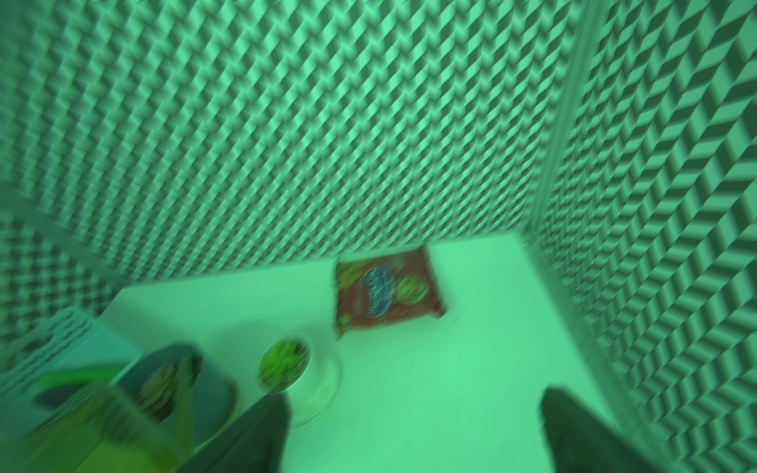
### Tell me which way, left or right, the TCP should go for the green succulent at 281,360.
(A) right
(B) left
(B)

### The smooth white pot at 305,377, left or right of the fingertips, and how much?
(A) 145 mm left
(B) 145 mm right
(A)

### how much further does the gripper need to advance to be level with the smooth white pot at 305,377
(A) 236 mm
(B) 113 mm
(A)

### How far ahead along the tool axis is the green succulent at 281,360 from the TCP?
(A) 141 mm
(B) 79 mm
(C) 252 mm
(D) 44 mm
(C)

